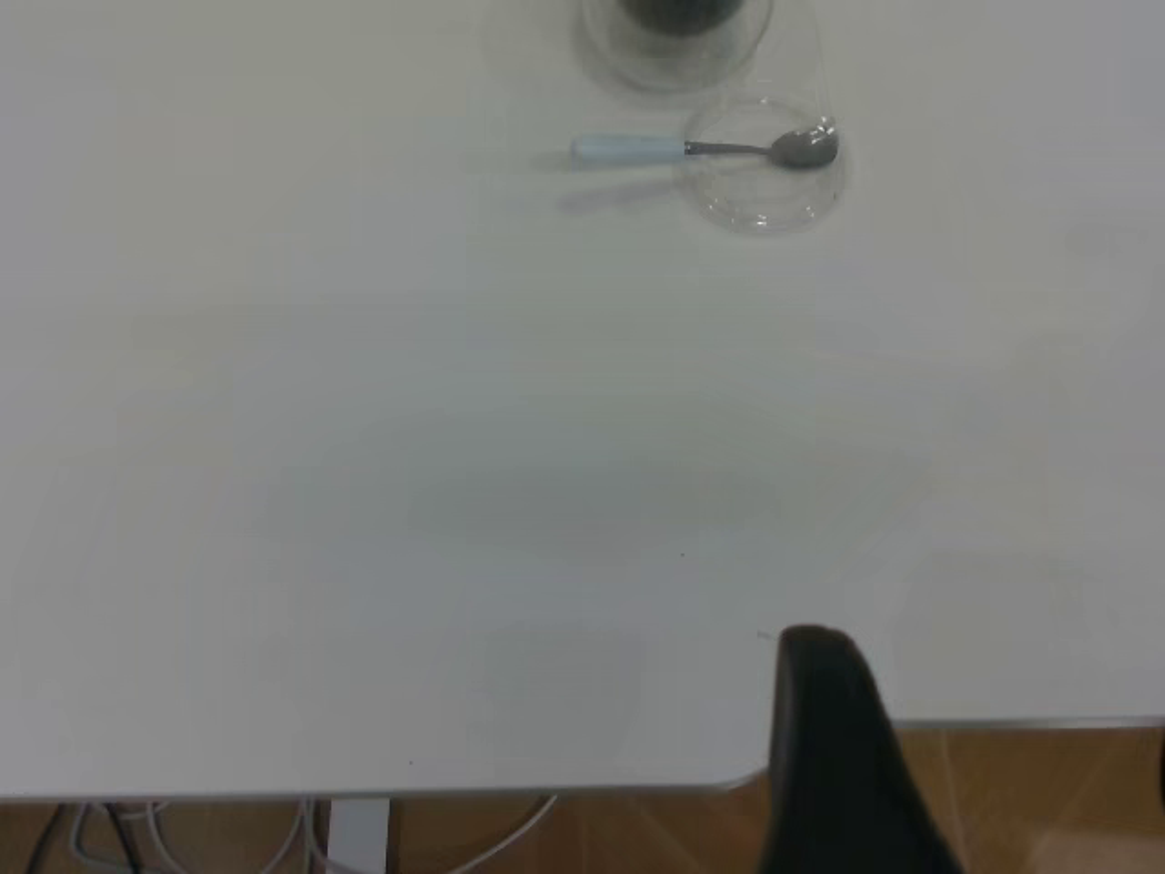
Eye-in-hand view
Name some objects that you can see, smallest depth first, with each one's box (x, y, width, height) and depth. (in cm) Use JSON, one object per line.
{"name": "clear glass saucer", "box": [675, 93, 170, 140], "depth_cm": 57.1}
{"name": "spoon with white handle", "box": [572, 118, 267, 51], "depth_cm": 58.0}
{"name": "clear glass cup", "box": [582, 0, 192, 91], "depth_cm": 58.2}

